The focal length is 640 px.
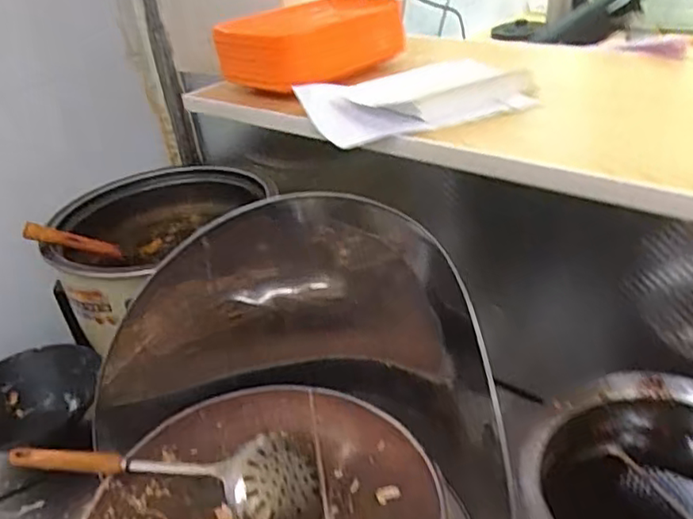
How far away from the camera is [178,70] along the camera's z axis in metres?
0.928

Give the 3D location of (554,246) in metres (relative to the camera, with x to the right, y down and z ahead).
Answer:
(0.285, -0.019, 0.867)

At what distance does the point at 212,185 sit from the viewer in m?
0.968

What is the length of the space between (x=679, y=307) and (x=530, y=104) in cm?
37.7

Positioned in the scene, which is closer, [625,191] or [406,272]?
[625,191]

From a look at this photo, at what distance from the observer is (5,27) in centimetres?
85.4

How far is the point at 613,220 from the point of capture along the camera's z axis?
842 millimetres

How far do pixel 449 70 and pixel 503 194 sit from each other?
0.738 feet

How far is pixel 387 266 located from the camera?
0.867 meters

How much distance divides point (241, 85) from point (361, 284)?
1.051ft

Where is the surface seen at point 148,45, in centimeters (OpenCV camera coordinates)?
(-27.5, -29.7, 89.1)

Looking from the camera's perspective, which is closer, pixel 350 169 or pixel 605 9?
pixel 605 9

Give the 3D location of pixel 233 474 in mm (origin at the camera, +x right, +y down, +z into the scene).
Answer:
(-120, 228, 677)

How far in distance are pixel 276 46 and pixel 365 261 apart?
35.6 cm

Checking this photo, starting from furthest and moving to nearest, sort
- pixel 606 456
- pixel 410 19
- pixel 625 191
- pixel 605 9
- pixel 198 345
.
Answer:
1. pixel 410 19
2. pixel 198 345
3. pixel 605 9
4. pixel 606 456
5. pixel 625 191

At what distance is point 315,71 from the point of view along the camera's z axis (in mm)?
647

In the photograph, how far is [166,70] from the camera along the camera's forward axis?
0.920 metres

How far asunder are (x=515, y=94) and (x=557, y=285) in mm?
369

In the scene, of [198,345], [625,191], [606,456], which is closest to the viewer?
[625,191]

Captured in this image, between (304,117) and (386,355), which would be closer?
(304,117)

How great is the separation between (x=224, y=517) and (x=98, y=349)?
0.993 feet

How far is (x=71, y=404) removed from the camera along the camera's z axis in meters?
0.903

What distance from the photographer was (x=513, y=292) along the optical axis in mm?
898
